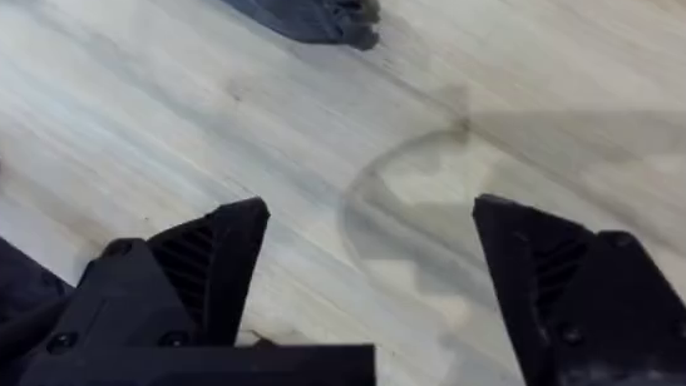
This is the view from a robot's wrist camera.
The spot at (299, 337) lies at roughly 403 millimetres from the camera.
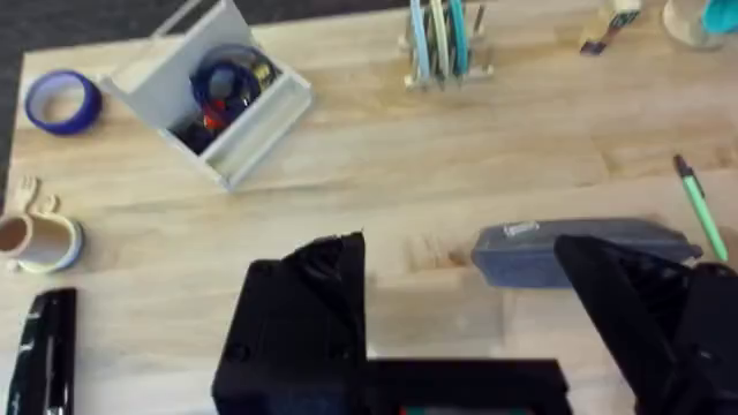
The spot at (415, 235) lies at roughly 551 millimetres from the camera.
